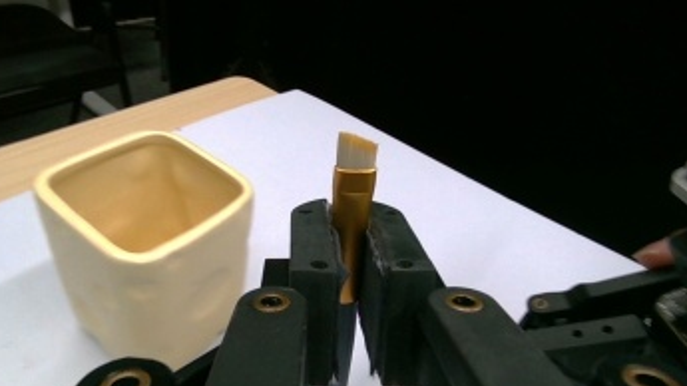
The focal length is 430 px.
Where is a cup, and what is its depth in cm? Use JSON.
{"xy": [144, 203], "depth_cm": 26.3}
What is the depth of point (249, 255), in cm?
33.7
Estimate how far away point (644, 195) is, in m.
0.824
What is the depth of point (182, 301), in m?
0.210
